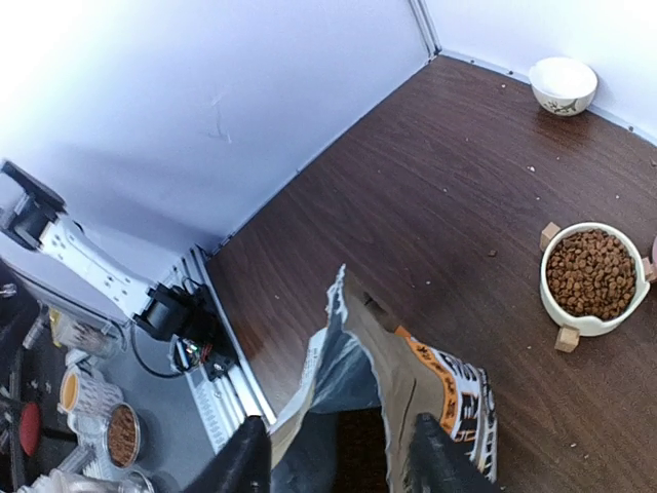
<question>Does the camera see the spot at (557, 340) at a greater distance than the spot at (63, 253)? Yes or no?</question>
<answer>No</answer>
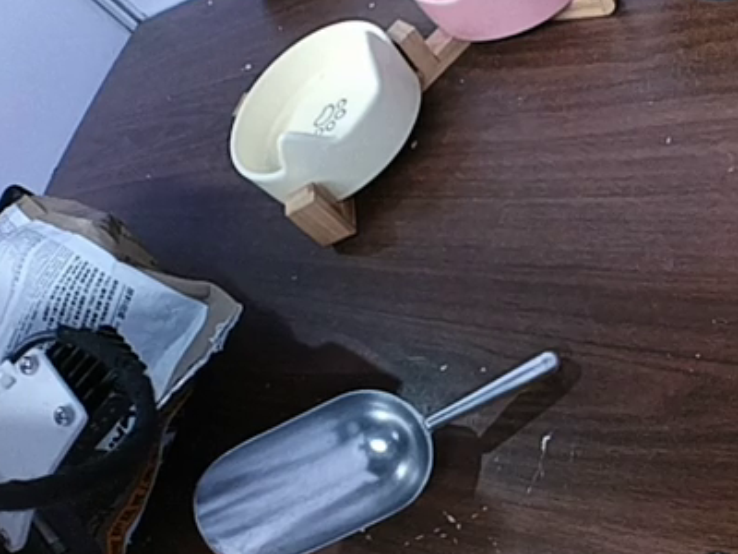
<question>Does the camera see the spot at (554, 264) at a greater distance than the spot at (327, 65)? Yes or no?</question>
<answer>No</answer>
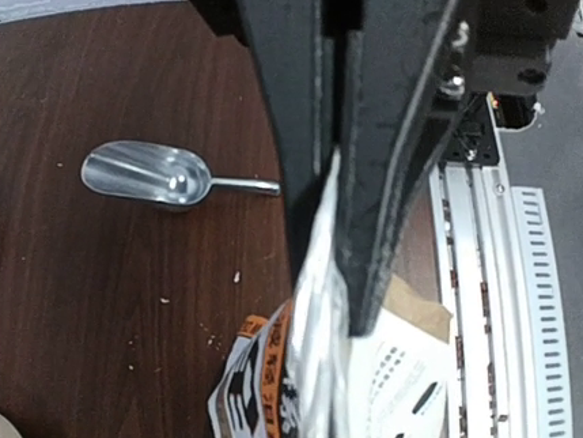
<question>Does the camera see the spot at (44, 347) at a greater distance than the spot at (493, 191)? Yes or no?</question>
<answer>No</answer>
